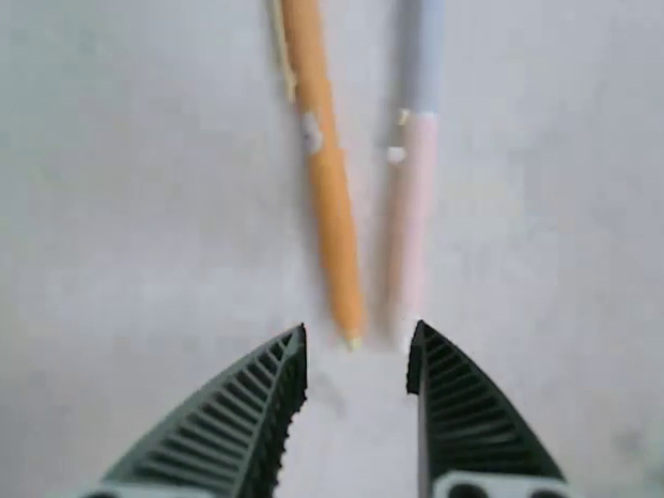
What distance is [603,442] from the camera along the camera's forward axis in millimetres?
181

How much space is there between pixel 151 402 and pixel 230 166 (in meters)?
0.089

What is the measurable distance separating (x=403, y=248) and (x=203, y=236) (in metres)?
0.072

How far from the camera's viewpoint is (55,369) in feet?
0.560

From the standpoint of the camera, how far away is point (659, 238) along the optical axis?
0.180 m

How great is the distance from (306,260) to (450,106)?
3.05 inches

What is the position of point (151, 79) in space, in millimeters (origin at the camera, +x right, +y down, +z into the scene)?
(-64, -60, 172)

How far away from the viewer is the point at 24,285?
0.170 metres

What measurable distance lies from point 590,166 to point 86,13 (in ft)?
0.623

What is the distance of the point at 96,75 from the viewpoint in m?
0.171

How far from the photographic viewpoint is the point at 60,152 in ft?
0.558

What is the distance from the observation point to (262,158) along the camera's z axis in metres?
0.173

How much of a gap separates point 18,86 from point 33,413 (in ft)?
0.376

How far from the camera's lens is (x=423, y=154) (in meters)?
0.176

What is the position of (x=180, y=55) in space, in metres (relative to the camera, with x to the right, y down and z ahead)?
(-0.054, -0.069, 0.173)

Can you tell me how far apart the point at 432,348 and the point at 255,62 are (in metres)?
0.119

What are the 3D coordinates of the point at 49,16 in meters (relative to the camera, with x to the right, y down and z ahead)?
(-0.099, -0.082, 0.171)

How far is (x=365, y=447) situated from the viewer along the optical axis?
0.177 m
